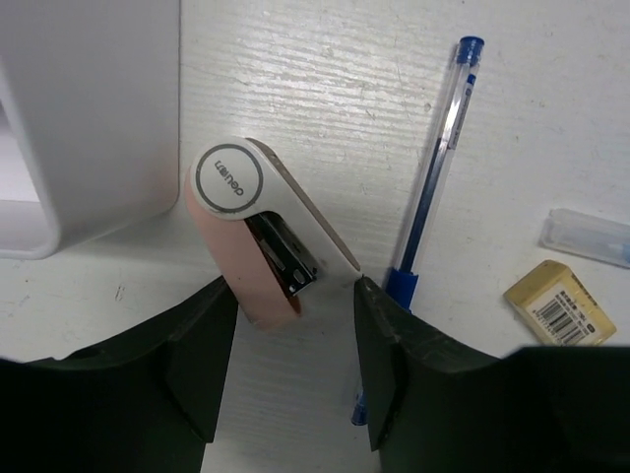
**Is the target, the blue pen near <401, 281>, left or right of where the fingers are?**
right

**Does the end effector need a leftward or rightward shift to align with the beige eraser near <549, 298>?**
right

